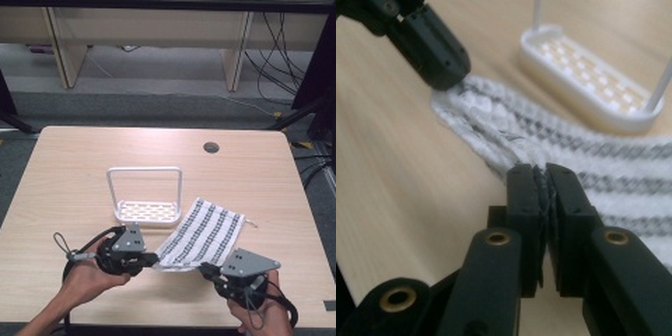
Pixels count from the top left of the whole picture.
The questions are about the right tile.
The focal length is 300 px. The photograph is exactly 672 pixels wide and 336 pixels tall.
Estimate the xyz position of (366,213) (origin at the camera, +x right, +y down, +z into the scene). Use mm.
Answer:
(-97, 32, 214)

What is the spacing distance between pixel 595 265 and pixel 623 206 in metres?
0.171

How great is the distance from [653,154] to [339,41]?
0.346 meters

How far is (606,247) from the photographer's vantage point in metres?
0.067

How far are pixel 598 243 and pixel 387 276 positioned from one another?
161mm

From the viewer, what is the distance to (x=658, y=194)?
232 millimetres

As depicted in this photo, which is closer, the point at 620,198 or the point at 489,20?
the point at 620,198

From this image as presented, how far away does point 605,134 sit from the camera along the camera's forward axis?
26.5 cm

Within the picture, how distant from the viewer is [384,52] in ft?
1.086

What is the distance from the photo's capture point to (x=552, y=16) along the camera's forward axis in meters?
0.402

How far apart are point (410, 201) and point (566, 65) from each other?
20.8 cm

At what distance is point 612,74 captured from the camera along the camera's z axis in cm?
30.4

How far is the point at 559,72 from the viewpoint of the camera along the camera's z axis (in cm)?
28.5

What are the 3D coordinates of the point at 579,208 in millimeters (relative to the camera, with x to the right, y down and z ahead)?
(20, 11, 80)

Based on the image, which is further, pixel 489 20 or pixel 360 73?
pixel 489 20

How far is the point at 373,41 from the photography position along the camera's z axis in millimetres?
343

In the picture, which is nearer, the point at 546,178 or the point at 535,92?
the point at 546,178
